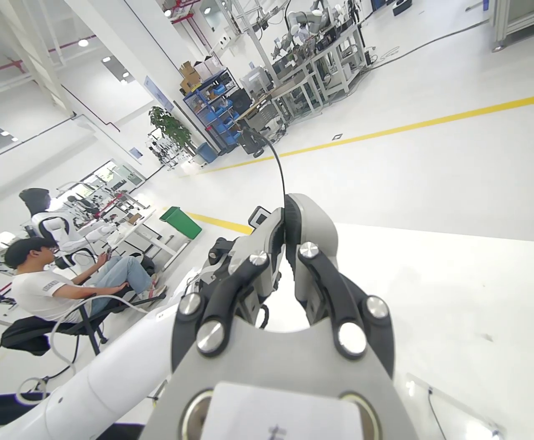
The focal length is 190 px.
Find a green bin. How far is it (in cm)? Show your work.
Pixel: (173, 216)
Opposite edges: (166, 211), (199, 232)
Size in the image = √((199 − 166)² + (232 − 211)²) = 39 px
Real size ≈ 52.4 cm
Depth = focal length × real size ÷ size in the image = 190 × 52.4 ÷ 39 = 255.3 cm
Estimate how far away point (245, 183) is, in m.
3.114
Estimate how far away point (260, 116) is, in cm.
411.1
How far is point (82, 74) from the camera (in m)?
5.537
